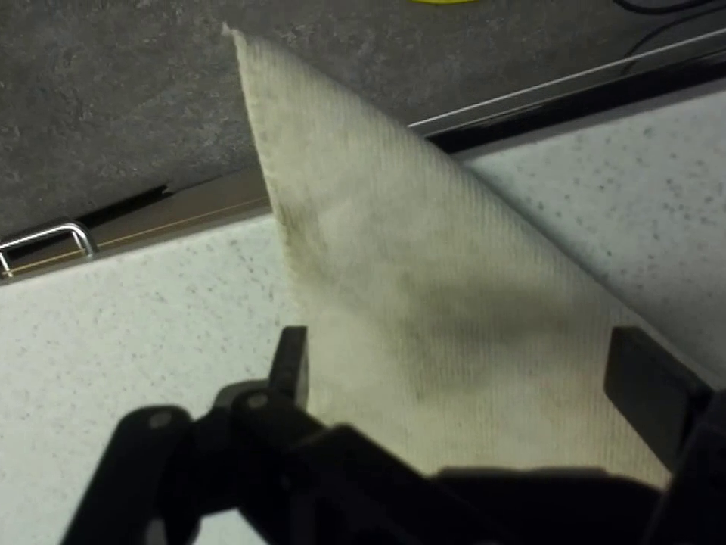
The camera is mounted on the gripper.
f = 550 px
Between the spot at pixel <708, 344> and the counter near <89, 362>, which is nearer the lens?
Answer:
The spot at pixel <708, 344>.
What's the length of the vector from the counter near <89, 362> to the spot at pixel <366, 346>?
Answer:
0.151 m.
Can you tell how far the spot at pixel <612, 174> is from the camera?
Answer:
0.173 m.
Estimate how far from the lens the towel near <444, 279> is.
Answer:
0.200 m.
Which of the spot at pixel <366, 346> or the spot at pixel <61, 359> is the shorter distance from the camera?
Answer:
The spot at pixel <366, 346>.
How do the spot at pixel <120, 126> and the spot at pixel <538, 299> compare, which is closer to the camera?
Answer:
The spot at pixel <538, 299>.
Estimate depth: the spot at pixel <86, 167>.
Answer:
1.305 m.
